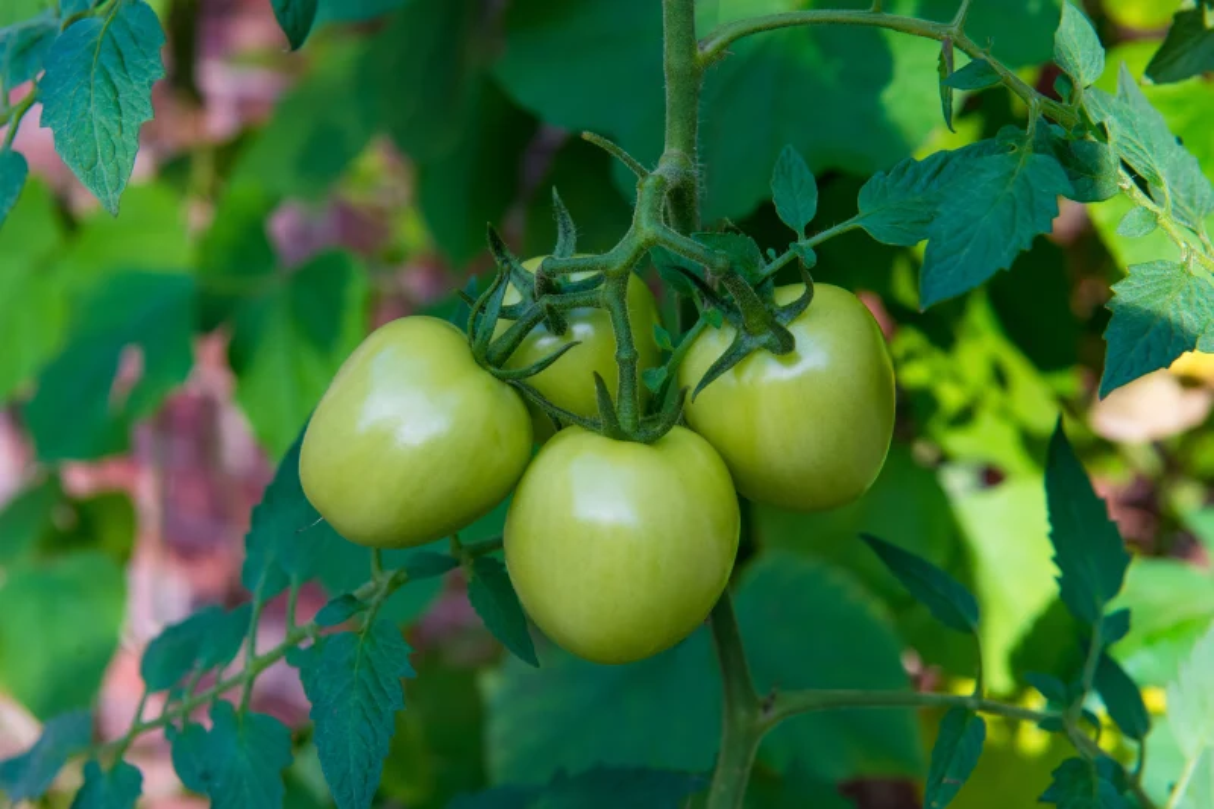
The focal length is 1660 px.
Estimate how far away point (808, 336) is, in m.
0.407
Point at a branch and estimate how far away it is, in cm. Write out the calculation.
Location: (891, 23)
Opposite edges: (718, 26), (1076, 114)
Apparent size = sqrt((1076 - 718)^2 + (114 - 26)^2) = 369 px
Physical size ≈ 9.2 cm
Depth = focal length * physical size / apparent size = 1660 * 9.2 / 369 = 41.4 cm
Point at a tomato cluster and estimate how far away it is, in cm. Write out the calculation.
Location: (586, 484)
Opposite edges: (304, 475), (886, 443)
Apparent size = sqrt((886 - 304)^2 + (475 - 443)^2) = 583 px
Physical size ≈ 14.2 cm
Depth = focal length * physical size / apparent size = 1660 * 14.2 / 583 = 40.4 cm
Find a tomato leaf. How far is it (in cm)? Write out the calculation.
Location: (1081, 535)
Opposite edges: (1059, 419), (1099, 620)
Apparent size = sqrt((1099 - 1059)^2 + (620 - 419)^2) = 205 px
Physical size ≈ 6.1 cm
Depth = focal length * physical size / apparent size = 1660 * 6.1 / 205 = 49.4 cm
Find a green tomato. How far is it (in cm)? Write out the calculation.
Location: (622, 542)
Opposite edges: (531, 618), (720, 457)
Apparent size = sqrt((720 - 531)^2 + (618 - 457)^2) = 248 px
Physical size ≈ 5.9 cm
Depth = focal length * physical size / apparent size = 1660 * 5.9 / 248 = 39.5 cm
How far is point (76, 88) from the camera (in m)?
0.408
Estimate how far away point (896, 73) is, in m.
0.550
